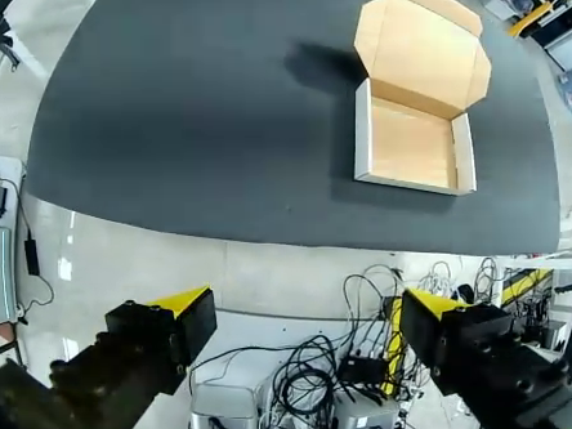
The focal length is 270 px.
Q1. Check whether the surface at 497,266 lies at a greater depth than the box at pixel 416,138.
A. No
B. Yes
A1. B. Yes

Q2. How much distance separates the camera from the surface at 99,150?
A. 133.9 centimeters
B. 285.1 centimeters
C. 62.9 centimeters
D. 29.5 centimeters
A2. D. 29.5 centimeters

Q3. Find how much deeper the surface at 199,411 is than the surface at 112,192 in this image.
A. 18.4 centimeters
B. 40.0 centimeters
C. 27.2 centimeters
D. 12.5 centimeters
A3. B. 40.0 centimeters

Q4. Depth of the surface at 344,49 from the viewer?
A. 19.4 centimeters
B. 70.3 centimeters
C. 36.9 centimeters
D. 10.2 centimeters
A4. C. 36.9 centimeters

Q5. From where this photo was taken, how far away is the surface at 143,26?
A. 31.4 centimeters
B. 16.4 centimeters
C. 115.2 centimeters
D. 60.1 centimeters
A5. A. 31.4 centimeters

